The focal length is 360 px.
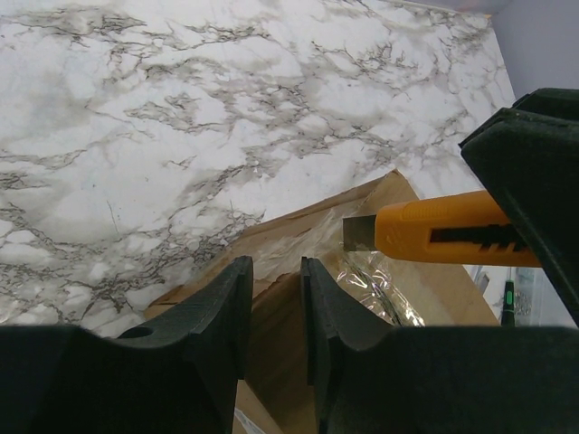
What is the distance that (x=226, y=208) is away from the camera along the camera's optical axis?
14.20 inches

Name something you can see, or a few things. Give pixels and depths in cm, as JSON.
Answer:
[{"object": "orange box cutter", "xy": [425, 237], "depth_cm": 12.1}]

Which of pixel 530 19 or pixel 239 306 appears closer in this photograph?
pixel 239 306

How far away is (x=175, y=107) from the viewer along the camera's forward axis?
0.35 meters

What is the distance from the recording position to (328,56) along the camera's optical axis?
46.7 centimetres

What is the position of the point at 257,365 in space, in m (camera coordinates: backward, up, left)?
(-0.142, -0.058, 0.014)

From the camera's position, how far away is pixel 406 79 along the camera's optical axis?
0.54 metres

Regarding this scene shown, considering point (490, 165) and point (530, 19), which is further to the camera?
point (530, 19)

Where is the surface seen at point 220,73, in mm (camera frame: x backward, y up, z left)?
(-385, 161, 79)

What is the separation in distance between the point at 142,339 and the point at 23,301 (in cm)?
27.1

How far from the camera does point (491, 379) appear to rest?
3.1 centimetres

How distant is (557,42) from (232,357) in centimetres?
82.4

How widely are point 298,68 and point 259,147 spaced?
128mm

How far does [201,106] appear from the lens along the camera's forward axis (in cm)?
36.7

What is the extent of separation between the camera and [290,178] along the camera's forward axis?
0.40 meters

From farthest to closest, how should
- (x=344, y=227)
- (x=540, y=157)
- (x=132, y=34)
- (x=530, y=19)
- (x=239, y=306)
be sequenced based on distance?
1. (x=530, y=19)
2. (x=132, y=34)
3. (x=344, y=227)
4. (x=239, y=306)
5. (x=540, y=157)

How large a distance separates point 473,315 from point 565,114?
0.491 feet

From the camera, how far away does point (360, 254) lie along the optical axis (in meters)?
0.17
